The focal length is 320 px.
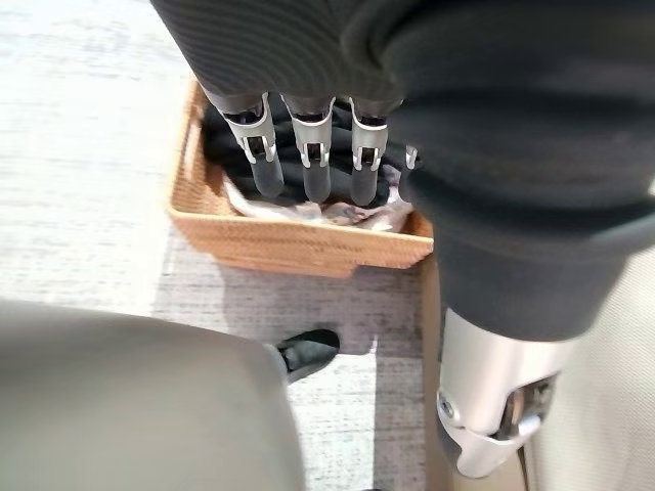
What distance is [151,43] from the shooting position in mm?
776

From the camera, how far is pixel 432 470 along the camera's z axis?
482 millimetres

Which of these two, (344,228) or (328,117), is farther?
(344,228)

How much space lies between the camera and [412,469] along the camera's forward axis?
54.8 cm

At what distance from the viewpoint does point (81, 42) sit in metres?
0.741

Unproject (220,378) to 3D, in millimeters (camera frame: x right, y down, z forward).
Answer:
(-54, 55, 154)

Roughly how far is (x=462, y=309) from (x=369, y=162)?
0.329ft

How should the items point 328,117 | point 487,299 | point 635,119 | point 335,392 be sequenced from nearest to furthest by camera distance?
point 635,119 → point 487,299 → point 328,117 → point 335,392

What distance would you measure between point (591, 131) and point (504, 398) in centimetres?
6.2

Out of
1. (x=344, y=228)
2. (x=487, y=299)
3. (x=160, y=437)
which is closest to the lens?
(x=487, y=299)

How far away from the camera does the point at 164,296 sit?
22.84 inches

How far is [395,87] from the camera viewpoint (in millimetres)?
68

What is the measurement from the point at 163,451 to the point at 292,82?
0.118m

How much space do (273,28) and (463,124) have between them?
0.141 ft

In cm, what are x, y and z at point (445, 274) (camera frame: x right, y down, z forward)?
(2.7, 0.2, 7.7)

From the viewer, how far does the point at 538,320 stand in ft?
0.220

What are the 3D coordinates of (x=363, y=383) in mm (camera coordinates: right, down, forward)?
(56, 214, 579)

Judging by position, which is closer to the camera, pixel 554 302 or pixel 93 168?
pixel 554 302

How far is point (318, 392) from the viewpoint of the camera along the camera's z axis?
56.3cm

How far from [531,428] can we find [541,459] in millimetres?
348

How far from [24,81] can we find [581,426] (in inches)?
44.58

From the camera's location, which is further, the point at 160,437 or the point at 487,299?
the point at 160,437

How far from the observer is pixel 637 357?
0.290 metres
